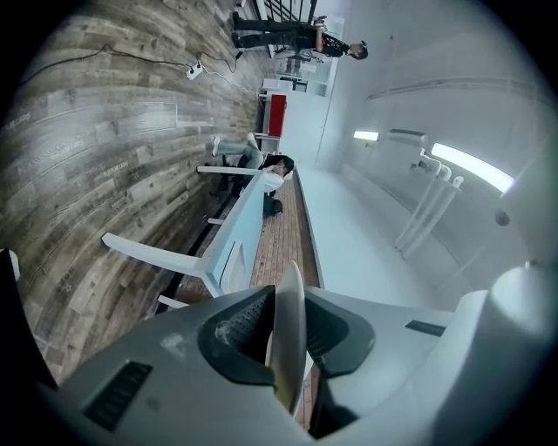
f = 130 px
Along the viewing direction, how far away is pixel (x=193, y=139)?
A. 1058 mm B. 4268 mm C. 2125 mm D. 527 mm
A. 1058 mm

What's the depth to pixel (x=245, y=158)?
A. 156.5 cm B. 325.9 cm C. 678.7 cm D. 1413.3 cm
A. 156.5 cm

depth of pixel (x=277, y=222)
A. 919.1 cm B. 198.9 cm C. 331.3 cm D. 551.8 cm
B. 198.9 cm

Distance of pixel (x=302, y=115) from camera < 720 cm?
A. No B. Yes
B. Yes

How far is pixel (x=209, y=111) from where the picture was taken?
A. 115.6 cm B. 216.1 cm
A. 115.6 cm

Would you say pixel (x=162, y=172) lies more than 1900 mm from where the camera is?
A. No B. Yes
A. No

